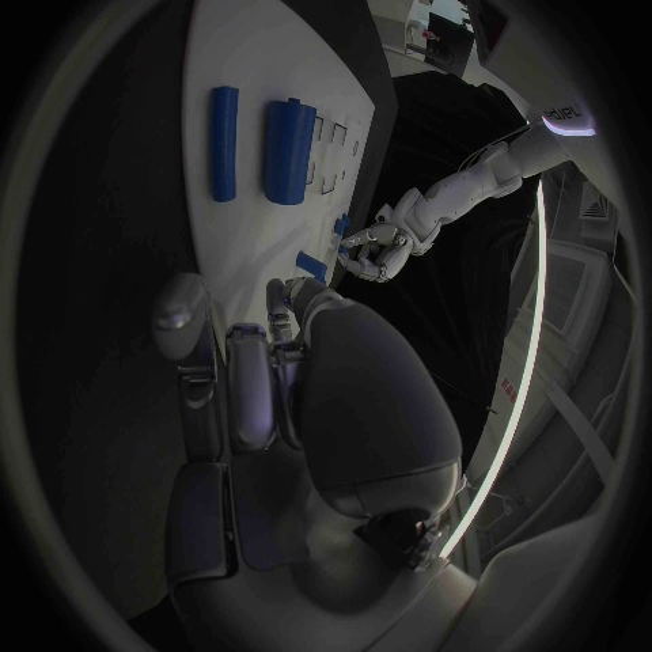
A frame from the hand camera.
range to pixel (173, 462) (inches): 5
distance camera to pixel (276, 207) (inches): 6
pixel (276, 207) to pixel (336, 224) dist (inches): 8
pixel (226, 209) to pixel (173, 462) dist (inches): 7
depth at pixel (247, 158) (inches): 4
